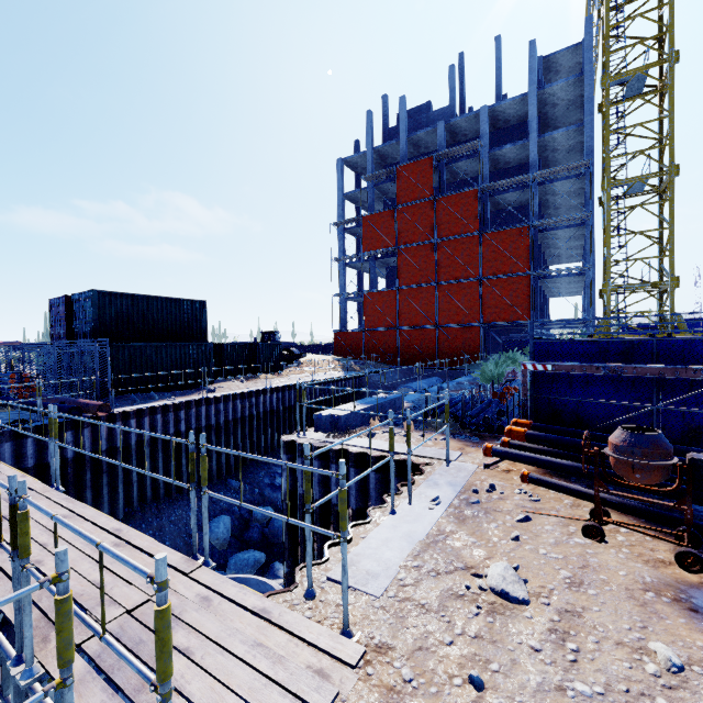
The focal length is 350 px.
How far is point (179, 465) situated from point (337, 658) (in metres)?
14.7

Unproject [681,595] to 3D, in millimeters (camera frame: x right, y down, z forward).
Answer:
(2977, 2204, 3170)

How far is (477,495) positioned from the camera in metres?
5.33

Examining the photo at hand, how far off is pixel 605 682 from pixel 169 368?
64.5 ft

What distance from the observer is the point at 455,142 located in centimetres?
3741

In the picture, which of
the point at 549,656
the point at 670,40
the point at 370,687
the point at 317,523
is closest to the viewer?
the point at 370,687

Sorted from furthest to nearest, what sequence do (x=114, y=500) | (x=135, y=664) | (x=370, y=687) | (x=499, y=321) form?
(x=499, y=321)
(x=114, y=500)
(x=370, y=687)
(x=135, y=664)

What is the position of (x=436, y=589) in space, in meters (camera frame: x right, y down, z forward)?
(0.80, 2.23, 3.29)

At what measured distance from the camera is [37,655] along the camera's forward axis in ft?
8.80

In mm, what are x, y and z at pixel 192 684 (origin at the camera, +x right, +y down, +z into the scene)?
(-1087, 2282, 2406)

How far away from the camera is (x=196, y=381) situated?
64.6 feet

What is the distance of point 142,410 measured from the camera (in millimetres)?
13734

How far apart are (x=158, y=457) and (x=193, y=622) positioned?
1314cm

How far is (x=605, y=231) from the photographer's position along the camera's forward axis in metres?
18.2

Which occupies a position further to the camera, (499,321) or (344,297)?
(344,297)

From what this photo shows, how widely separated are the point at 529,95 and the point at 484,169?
647 cm

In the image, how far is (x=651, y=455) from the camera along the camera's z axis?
368 cm

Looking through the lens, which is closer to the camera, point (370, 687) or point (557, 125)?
point (370, 687)

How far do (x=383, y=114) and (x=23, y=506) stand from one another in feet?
162

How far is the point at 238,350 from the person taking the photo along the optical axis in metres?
25.0

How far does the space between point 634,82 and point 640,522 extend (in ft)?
74.0

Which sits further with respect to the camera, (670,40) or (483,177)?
(483,177)

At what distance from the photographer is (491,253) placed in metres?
30.3
